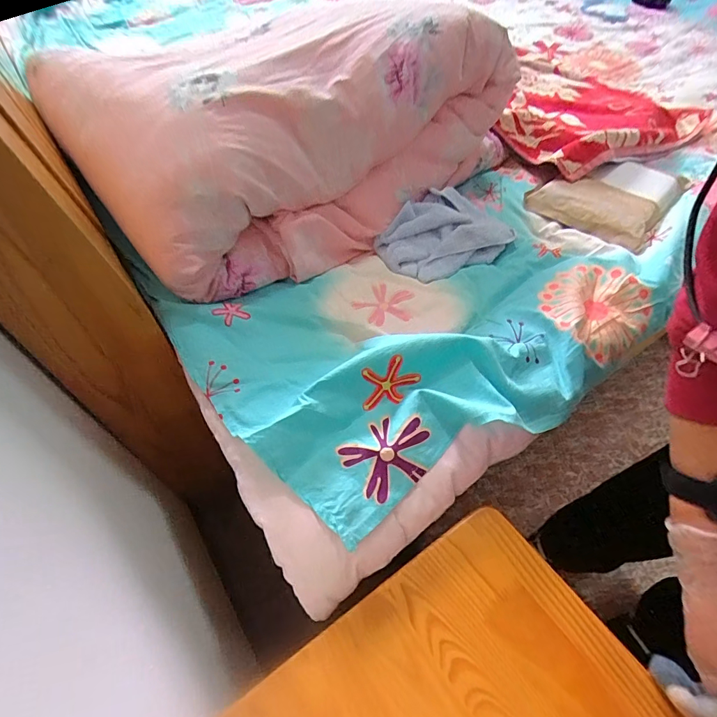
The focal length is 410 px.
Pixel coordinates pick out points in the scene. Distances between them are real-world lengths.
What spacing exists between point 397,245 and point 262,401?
332 mm

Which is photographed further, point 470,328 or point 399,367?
point 470,328

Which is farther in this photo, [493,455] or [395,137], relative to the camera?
[395,137]

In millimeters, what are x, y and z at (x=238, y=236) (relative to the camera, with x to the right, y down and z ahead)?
(-161, -163, 562)

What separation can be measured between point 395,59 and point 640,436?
945 mm

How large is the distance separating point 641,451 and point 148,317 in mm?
1056

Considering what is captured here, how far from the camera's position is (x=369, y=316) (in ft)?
1.86

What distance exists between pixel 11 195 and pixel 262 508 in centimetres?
34.5

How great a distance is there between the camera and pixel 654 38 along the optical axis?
1217mm

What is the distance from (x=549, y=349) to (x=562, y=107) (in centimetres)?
69.5

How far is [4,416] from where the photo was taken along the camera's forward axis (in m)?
0.46

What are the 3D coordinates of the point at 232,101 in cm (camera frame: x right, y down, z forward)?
(-15.4, -31.2, 52.1)

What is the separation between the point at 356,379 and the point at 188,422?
35.6cm

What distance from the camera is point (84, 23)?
1.06 metres

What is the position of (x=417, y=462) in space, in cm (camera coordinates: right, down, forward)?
(6.0, 10.6, 41.6)

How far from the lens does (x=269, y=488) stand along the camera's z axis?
40.3 cm

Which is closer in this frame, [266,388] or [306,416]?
[306,416]

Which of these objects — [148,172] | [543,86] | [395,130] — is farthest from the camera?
[543,86]

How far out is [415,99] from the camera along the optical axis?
0.61 meters

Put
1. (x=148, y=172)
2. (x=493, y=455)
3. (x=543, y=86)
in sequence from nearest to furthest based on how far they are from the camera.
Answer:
1. (x=493, y=455)
2. (x=148, y=172)
3. (x=543, y=86)

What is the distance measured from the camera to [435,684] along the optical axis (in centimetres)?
34.7

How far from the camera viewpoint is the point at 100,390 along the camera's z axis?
51.9 cm

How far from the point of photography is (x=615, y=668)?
353mm
